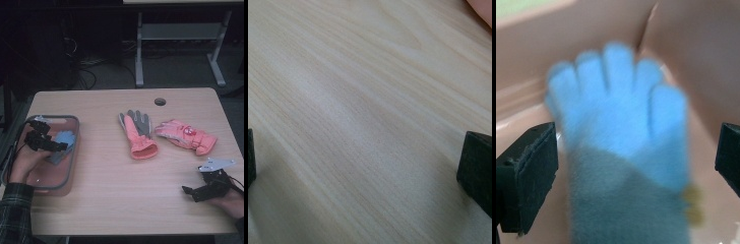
farther from camera (the spot at <444, 101> vs the spot at <304, 227>): spot at <444, 101>
camera range to the spot at <362, 27> (cm): 14
camera depth of the spot at <433, 160> (cm): 11
lens-to-spot at <374, 96> distance (cm): 12
the spot at <270, 84> depth value (cm): 11
